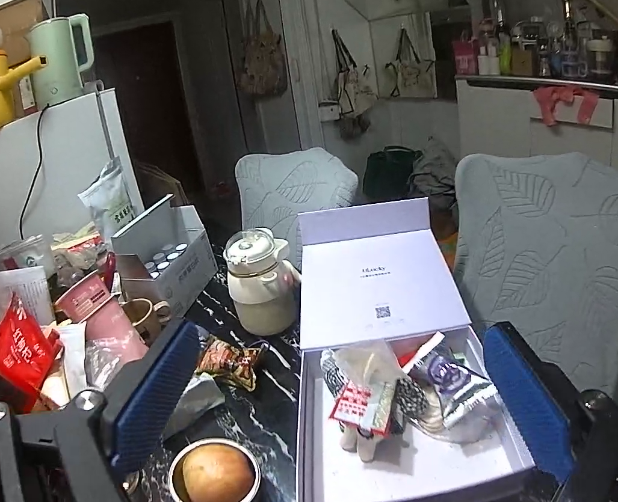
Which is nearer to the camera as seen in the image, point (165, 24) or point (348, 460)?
point (348, 460)

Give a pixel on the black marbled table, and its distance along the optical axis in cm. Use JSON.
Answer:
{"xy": [273, 388], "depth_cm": 49.0}

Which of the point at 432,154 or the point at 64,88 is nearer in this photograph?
the point at 64,88

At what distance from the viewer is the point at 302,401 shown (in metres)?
0.403

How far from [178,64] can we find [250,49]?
177.3 centimetres

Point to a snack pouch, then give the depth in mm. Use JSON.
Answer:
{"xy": [228, 361], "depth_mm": 496}

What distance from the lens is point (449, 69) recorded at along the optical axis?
2.310 metres

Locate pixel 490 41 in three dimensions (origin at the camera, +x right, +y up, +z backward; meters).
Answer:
(0.849, 0.978, -1.381)

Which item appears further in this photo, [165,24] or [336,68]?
[165,24]

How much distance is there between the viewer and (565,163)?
0.540 meters

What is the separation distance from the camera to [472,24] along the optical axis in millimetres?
1521

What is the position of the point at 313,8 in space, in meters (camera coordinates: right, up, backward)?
(0.004, 1.378, -1.778)

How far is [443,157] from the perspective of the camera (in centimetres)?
207.2

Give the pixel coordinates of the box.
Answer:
(408,491)

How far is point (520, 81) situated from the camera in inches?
50.45

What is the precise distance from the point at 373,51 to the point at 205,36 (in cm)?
179.5

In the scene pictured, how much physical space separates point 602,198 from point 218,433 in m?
0.691

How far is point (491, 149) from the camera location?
5.093ft

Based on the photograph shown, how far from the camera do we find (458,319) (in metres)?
0.453

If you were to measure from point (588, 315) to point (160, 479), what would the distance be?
0.683 m
